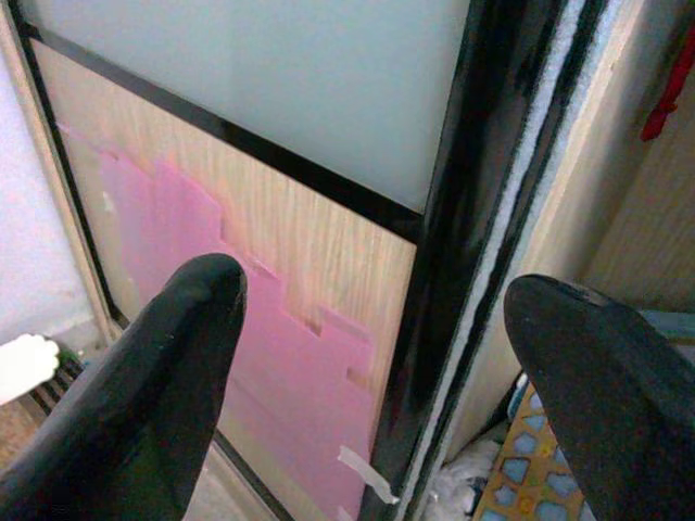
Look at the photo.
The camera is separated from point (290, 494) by 630mm.
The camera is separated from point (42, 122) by 753mm.
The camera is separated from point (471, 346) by 312mm.
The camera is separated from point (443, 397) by 333mm.
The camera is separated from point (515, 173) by 223mm.
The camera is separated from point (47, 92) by 708mm.
